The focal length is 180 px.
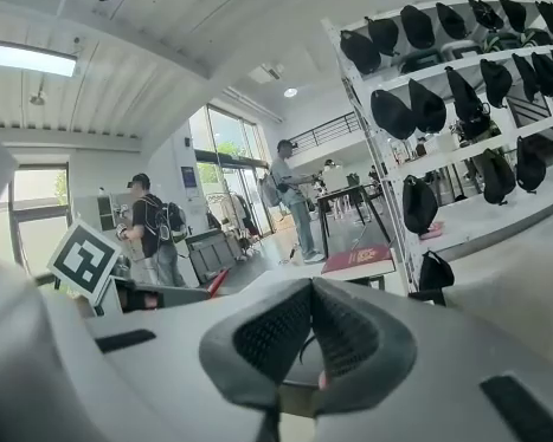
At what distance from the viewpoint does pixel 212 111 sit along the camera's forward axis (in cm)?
439.6

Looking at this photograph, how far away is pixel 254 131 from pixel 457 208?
600.7 centimetres

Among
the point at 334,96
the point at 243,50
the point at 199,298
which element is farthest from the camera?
the point at 334,96

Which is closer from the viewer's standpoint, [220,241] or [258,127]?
[220,241]

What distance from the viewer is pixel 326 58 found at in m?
3.701

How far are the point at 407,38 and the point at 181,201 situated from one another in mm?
3652

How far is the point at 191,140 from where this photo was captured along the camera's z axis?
353.5 centimetres

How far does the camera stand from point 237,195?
3972 millimetres

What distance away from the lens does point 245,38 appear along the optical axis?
1266 mm

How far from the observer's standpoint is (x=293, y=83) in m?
4.617

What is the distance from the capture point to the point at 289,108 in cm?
564.2

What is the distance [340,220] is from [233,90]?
181.60 inches

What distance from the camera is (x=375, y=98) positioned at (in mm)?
570

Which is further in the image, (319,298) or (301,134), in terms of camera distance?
(301,134)

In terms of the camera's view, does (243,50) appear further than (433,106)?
Yes

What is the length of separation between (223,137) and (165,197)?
2.554 metres

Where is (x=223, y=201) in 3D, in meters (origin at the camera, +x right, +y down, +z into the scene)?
(-1.187, -0.413, 3.966)

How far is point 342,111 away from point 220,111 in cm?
399.5

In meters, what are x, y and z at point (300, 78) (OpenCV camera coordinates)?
(0.575, -4.397, 4.443)

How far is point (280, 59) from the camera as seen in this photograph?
373.7cm

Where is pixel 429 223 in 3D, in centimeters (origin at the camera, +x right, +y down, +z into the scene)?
(59.3, 3.3, 54.9)

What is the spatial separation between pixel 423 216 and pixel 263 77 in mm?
5720

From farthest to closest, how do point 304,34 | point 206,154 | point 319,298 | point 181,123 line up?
point 206,154
point 181,123
point 304,34
point 319,298
